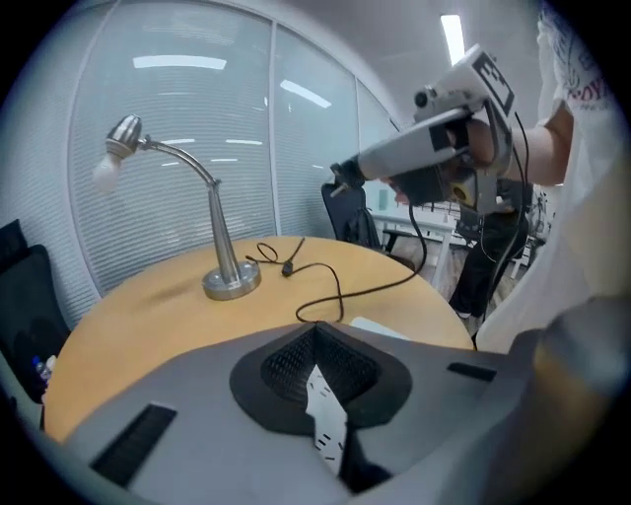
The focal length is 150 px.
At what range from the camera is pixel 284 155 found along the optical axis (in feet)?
2.835

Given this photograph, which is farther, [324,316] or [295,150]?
[295,150]

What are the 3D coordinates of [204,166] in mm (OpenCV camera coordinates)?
(-540, -412, 571)

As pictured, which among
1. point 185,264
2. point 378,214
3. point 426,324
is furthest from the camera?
point 378,214

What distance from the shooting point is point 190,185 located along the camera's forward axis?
1.811 feet

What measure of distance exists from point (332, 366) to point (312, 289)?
0.256 m

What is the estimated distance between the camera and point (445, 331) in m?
0.185

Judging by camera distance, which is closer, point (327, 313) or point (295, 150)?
point (327, 313)

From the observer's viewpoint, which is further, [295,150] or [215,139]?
[295,150]

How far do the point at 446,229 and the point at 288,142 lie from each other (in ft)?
4.390

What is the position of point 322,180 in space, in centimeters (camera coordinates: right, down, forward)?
(6.5, -57.8, 117.2)

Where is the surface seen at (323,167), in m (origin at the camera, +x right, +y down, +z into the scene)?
(0.073, -0.692, 1.141)

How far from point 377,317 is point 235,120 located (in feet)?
3.414

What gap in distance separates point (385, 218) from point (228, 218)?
1.306 m

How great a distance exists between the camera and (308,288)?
0.337 m

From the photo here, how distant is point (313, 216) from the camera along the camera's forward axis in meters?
1.181

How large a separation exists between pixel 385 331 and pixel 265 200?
0.898 m

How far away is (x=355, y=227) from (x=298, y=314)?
2.809 ft

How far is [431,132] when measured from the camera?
70mm

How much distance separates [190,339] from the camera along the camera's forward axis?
18.7cm

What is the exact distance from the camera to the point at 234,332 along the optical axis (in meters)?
0.214

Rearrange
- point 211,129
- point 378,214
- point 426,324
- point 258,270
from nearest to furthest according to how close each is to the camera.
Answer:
point 426,324, point 258,270, point 211,129, point 378,214

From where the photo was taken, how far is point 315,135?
99.3 centimetres
